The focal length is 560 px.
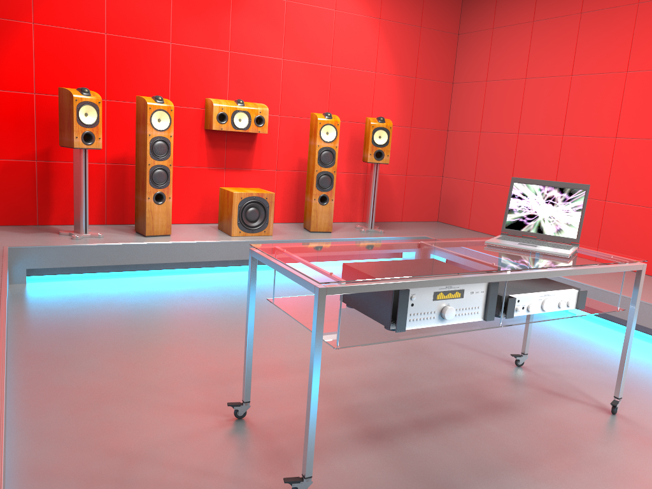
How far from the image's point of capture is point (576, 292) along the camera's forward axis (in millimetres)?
2237

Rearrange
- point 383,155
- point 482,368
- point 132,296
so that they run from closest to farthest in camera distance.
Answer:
point 482,368, point 132,296, point 383,155

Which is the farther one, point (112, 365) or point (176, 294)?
point (176, 294)

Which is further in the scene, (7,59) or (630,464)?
(7,59)

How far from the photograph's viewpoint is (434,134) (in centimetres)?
607

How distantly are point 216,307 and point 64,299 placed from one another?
926 millimetres

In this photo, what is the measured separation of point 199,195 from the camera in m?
4.97

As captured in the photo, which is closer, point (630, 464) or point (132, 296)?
point (630, 464)

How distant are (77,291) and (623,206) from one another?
159 inches

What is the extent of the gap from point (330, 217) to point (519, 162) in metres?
1.87

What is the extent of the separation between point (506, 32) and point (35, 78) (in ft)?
13.6

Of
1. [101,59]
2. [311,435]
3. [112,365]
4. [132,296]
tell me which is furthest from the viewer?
[101,59]

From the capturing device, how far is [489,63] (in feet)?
18.3

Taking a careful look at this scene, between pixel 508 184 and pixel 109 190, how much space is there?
3.61 metres

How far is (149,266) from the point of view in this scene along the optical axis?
4.30m

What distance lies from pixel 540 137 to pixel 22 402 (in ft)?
14.8

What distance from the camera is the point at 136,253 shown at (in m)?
4.03

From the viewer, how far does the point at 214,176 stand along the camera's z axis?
5000mm

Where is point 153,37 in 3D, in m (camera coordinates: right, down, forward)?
(-1.38, -1.66, 4.53)

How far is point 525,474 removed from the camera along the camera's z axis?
196cm

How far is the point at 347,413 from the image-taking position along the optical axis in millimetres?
2296

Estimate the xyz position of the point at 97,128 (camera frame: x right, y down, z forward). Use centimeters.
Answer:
(-161, -82, 399)

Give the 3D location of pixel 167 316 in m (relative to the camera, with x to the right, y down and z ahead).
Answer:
(-0.93, 0.42, 3.30)
